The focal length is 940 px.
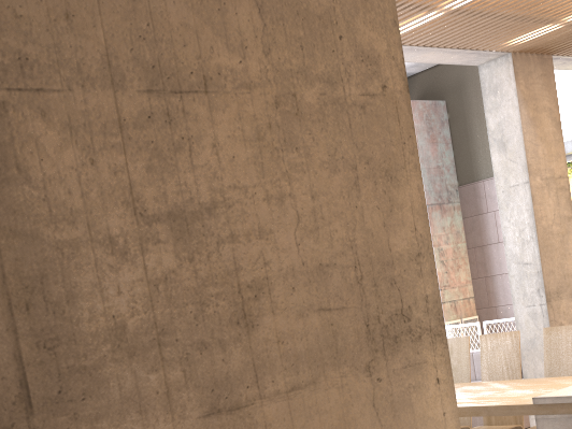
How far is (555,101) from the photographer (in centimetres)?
788

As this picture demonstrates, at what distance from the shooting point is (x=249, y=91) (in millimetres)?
3121

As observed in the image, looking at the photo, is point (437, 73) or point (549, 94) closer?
point (549, 94)

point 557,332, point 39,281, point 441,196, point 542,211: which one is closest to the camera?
point 39,281

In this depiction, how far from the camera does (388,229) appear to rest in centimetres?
339

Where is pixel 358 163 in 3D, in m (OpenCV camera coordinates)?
(0.25, -0.17, 3.36)

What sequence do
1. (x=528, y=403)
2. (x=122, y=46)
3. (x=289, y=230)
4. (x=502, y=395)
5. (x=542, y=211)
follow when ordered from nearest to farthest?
(x=122, y=46)
(x=289, y=230)
(x=528, y=403)
(x=502, y=395)
(x=542, y=211)

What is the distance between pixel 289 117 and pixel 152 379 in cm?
101

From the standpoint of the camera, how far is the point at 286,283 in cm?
307

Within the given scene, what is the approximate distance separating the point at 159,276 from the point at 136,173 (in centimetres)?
30

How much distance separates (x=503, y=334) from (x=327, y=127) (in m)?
3.81

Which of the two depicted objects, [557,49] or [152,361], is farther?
[557,49]

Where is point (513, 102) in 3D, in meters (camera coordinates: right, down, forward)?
(1.77, -0.85, 7.62)

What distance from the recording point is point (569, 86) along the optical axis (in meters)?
13.3

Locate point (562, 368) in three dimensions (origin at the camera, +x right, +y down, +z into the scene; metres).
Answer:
(1.86, 1.01, 6.21)

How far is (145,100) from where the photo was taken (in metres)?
2.88

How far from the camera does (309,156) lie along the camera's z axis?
3.22 meters

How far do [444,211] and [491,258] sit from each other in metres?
1.08

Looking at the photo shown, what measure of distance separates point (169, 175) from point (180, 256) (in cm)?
24

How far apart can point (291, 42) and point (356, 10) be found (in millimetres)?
341

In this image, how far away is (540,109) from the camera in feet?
25.4

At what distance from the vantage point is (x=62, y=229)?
2630mm

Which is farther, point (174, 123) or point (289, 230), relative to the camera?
point (289, 230)
